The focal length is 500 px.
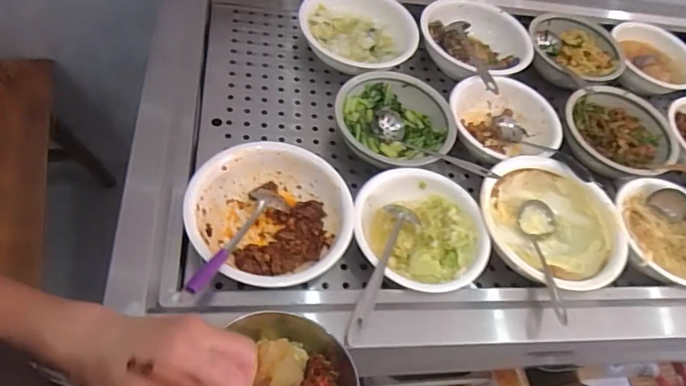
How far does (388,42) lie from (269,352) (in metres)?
0.805

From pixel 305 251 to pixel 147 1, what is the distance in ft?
2.608

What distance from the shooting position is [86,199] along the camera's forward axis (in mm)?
1618

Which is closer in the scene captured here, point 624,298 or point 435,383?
point 624,298

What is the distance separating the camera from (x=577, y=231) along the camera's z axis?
905mm

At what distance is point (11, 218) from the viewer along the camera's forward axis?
101.9 centimetres

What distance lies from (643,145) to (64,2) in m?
1.303

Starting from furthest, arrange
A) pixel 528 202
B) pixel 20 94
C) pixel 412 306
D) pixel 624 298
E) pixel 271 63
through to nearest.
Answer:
pixel 20 94 > pixel 271 63 > pixel 528 202 > pixel 624 298 > pixel 412 306

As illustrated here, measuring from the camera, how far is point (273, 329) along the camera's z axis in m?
0.546

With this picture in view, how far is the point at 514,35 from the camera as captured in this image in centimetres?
115.5

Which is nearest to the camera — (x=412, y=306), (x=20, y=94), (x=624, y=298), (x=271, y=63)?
(x=412, y=306)

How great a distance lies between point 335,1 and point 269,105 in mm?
305

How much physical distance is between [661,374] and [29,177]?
5.254 feet

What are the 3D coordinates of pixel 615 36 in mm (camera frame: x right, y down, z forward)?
(677, -389, 1242)

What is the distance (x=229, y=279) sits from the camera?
68.1cm

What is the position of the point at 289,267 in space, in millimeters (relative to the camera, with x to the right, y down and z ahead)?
(-81, 112, 759)

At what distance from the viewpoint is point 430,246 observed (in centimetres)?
80.4

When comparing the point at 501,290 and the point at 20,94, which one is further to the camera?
the point at 20,94

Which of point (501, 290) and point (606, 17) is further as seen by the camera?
point (606, 17)

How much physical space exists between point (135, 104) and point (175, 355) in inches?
48.94

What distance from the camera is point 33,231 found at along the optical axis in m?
1.010

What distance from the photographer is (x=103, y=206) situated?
1.610 metres

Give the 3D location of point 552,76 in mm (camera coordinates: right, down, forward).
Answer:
(467, -260, 1115)
